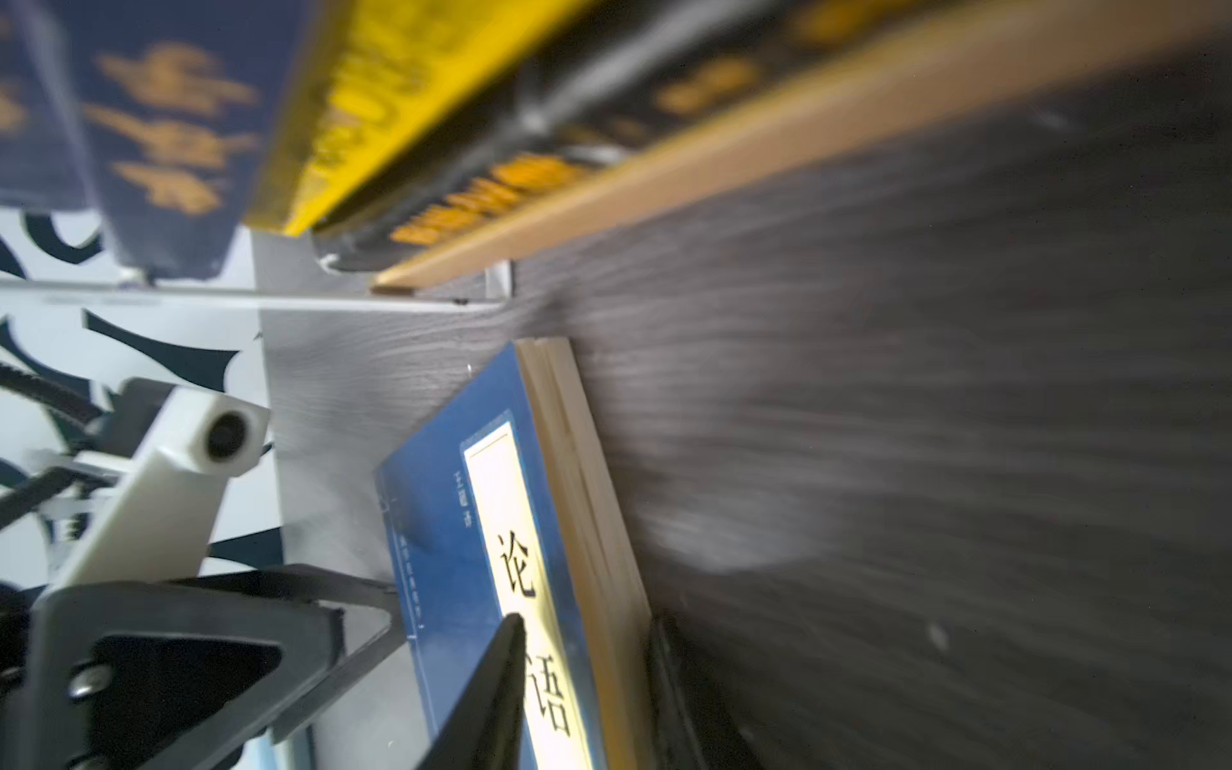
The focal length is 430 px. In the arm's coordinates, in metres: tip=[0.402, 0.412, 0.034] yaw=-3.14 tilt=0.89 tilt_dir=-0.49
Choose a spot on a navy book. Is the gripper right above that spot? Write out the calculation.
Navy book: at (481, 501)
Spot straight below the gripper: (595, 634)
Offset right in the picture ≈ -0.040 m
Offset up in the picture ≈ 0.019 m
Picture right, in the arm's axes = (cos(yaw), sin(yaw)) = (cos(-3.14), sin(-3.14)) = (-1.000, -0.002)
Picture up, in the arm's axes = (-sin(yaw), cos(yaw)) = (0.002, -1.000)
Move = offset right × picture right + offset up × picture up = -0.040 × (-1.000, -0.002) + 0.019 × (0.002, -1.000) = (0.040, -0.019) m
New position = tip + move = (0.402, 0.412) + (0.040, -0.019) = (0.442, 0.393) m
Distance to move = √(0.040² + (-0.019)²) = 0.044 m
Lined up (within 0.02 m)? 0.044 ≥ 0.02, so no
